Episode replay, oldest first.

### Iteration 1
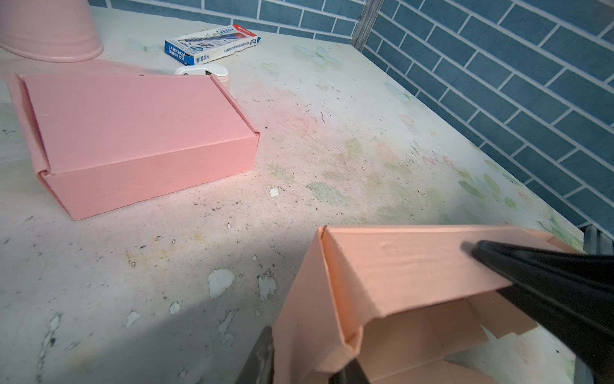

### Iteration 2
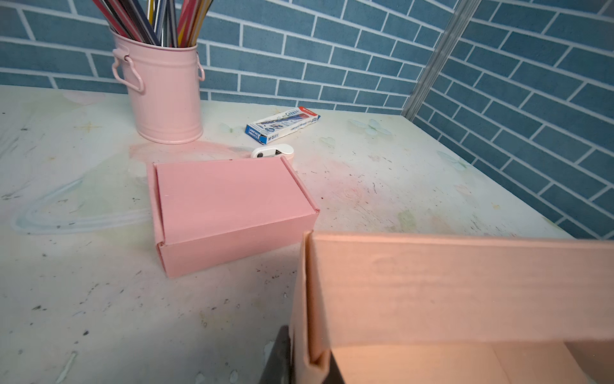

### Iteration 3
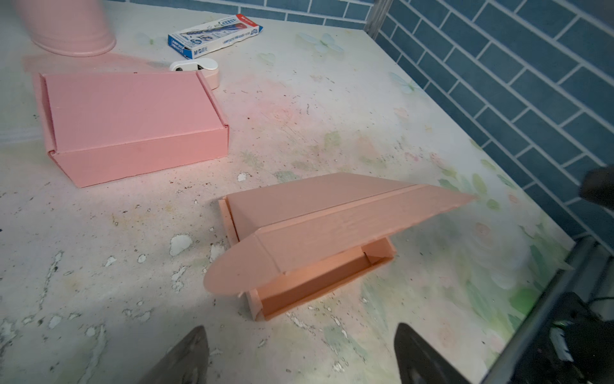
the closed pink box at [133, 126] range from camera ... 21.2 cm
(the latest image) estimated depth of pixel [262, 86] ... 37.9 cm
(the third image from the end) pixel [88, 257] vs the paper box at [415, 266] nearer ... The paper box at [415, 266]
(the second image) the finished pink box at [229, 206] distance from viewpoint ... 20.9 cm
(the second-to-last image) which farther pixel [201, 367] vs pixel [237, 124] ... Pixel [237, 124]
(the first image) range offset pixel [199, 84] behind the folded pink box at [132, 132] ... 6.4 cm
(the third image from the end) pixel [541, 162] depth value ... 49.1 cm
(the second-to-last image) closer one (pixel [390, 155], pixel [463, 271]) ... Pixel [463, 271]
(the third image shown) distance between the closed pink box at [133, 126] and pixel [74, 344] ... 17.7 cm
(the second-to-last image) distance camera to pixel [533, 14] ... 49.7 cm
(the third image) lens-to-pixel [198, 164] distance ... 26.2 cm
